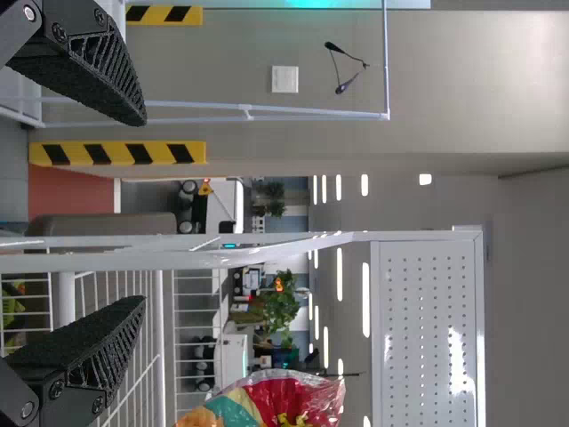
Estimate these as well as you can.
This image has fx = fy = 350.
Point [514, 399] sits 227cm from the camera.
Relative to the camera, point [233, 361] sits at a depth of 470cm.
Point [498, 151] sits 160cm from the camera.
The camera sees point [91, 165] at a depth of 164cm.
